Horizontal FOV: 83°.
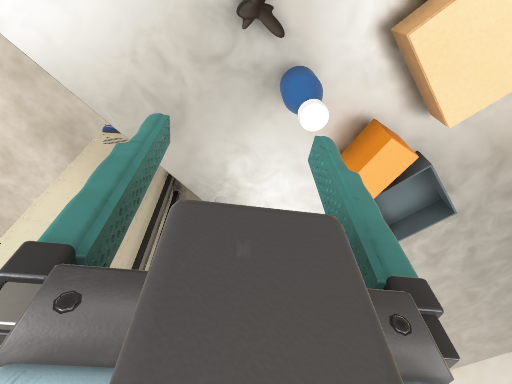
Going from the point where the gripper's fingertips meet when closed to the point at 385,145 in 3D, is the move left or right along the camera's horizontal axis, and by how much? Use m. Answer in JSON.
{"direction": "right", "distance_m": 0.196}

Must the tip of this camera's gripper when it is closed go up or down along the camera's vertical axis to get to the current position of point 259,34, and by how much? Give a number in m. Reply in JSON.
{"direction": "up", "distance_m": 0.185}

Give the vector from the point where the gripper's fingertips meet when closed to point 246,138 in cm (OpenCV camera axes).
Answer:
(-0.8, -6.0, 32.2)

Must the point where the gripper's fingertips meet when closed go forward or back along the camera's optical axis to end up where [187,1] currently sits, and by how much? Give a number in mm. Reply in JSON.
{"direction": "forward", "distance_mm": 205}

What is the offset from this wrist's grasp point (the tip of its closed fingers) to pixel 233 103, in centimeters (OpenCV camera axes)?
(-2.7, -10.8, 28.5)

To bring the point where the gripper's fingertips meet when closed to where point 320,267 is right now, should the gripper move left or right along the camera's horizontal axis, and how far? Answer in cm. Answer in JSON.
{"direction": "right", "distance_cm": 1.7}

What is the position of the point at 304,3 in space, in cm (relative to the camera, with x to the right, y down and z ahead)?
(6.3, -24.6, 37.6)

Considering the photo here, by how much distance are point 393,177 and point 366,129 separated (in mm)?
90

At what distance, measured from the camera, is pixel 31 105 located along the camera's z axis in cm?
121.8

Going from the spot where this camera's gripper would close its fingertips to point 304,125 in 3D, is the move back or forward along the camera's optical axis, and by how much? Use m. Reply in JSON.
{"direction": "forward", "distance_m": 0.172}

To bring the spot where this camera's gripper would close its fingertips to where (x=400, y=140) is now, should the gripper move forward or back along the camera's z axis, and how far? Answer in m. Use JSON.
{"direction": "forward", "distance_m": 0.284}

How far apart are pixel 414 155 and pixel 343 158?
109mm

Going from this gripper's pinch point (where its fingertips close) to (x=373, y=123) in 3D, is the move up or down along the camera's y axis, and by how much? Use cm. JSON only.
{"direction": "up", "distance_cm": 8.0}

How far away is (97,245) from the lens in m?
0.08

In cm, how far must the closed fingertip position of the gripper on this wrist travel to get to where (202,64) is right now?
30.1

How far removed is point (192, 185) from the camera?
541 mm

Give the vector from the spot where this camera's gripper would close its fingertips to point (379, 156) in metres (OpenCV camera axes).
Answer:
(0.192, -0.022, 0.264)

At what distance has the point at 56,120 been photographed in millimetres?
1260

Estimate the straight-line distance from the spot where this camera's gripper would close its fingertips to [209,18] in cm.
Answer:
29.9

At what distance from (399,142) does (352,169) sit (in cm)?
7.8
